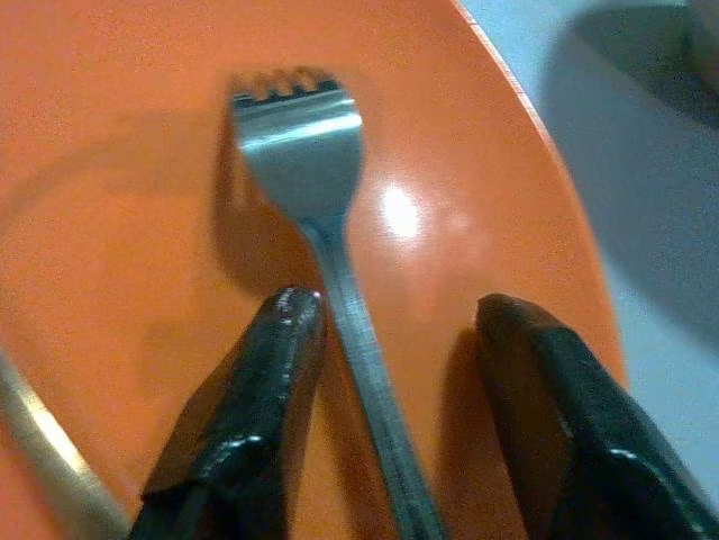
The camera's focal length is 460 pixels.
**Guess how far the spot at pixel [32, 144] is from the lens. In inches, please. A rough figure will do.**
Maybe 4 inches.

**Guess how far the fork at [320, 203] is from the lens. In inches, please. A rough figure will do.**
Maybe 4 inches.

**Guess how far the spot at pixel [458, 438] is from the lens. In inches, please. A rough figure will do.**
Maybe 4 inches.

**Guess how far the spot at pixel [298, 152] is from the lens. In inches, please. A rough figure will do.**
Maybe 4 inches.

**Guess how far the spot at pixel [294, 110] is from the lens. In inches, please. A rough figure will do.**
Maybe 4 inches.

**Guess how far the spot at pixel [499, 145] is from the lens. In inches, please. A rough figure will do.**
Maybe 5 inches.

